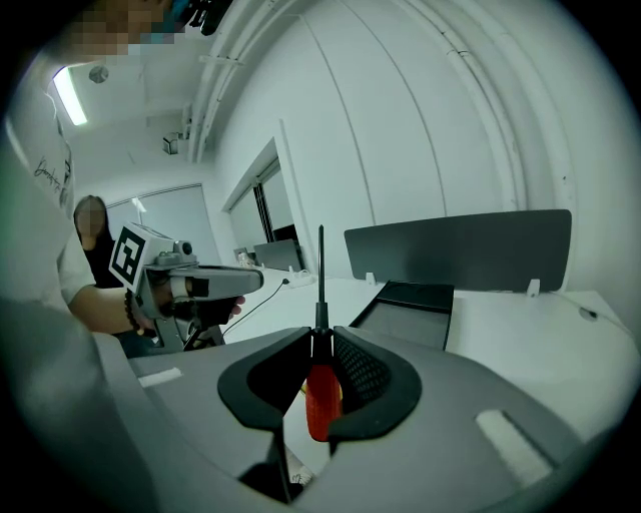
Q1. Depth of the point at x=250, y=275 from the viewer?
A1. About 0.165 m from the camera.

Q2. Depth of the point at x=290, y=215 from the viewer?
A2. About 1.378 m from the camera.

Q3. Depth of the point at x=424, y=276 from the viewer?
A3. About 0.475 m from the camera.

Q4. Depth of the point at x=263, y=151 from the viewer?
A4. About 1.085 m from the camera.

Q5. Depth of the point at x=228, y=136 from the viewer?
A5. About 1.548 m from the camera.

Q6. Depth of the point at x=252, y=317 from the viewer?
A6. About 0.605 m from the camera.

